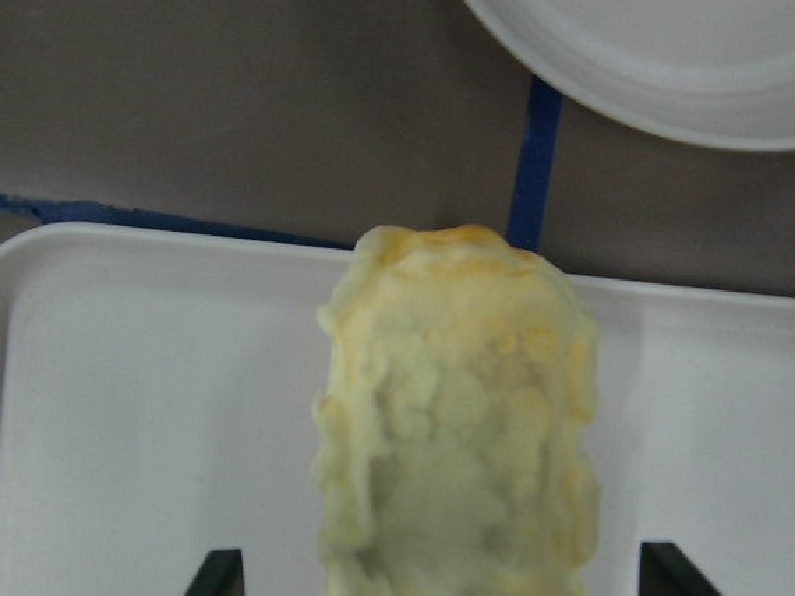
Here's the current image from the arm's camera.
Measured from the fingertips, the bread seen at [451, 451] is 3.2 centimeters away.
